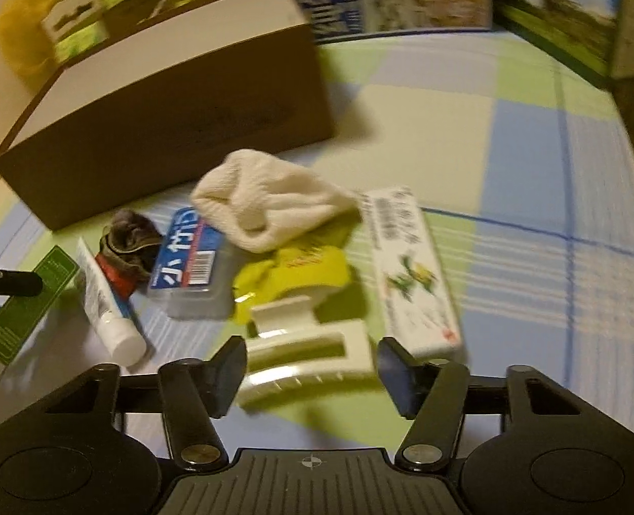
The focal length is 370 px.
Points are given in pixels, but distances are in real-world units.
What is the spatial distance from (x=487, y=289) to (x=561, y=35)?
14.68 inches

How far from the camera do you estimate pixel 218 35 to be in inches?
17.57

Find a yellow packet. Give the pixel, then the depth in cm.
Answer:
(297, 274), 22.4 cm

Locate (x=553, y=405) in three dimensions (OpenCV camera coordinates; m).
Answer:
(0.055, 0.034, 0.070)

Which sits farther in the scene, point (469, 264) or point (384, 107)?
point (384, 107)

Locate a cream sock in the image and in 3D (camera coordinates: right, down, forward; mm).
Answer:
(272, 203), at (-28, -34, 237)

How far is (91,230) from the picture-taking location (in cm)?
34.6

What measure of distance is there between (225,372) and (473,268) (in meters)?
0.189

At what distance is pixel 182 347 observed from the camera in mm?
245

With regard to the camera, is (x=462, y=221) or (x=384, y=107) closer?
(x=462, y=221)

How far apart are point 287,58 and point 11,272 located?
262 mm

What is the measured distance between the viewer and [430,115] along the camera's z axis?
13.45 inches

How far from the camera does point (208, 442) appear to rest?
0.200 ft

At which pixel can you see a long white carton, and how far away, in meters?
(419, 274), 0.215 meters

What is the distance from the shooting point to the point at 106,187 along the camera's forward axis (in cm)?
33.3

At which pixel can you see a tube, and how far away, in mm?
(107,309), 240 mm

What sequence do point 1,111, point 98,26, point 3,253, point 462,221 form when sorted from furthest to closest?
1. point 1,111
2. point 98,26
3. point 3,253
4. point 462,221

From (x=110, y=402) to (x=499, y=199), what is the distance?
28.2 centimetres

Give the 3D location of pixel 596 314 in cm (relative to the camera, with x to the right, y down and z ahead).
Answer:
(18.4, 3.8, 19.7)

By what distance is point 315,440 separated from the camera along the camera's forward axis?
194 mm

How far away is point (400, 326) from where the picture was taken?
0.198 m
